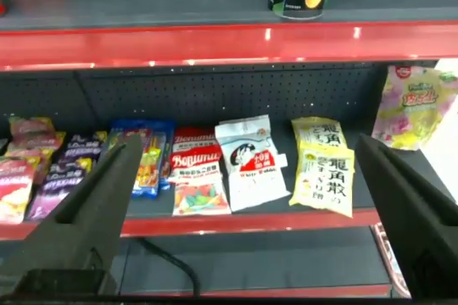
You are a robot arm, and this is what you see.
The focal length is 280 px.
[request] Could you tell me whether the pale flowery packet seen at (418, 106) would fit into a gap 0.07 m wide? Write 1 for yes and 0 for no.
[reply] 0
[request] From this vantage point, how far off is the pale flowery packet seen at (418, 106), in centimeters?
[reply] 67.4 cm or so.
